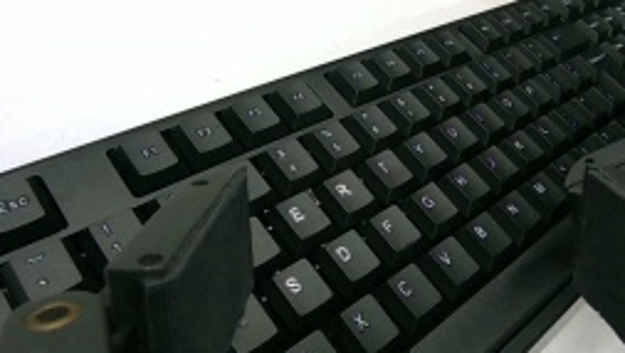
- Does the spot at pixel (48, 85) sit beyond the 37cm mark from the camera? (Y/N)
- N.
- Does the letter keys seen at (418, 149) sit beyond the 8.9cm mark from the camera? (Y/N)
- Y.
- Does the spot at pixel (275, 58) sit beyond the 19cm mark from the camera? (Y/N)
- Y.
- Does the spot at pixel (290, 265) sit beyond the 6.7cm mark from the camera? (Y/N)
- Y.
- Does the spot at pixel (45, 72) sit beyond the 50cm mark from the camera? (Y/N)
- N.
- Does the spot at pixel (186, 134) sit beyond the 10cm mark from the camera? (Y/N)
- Y.
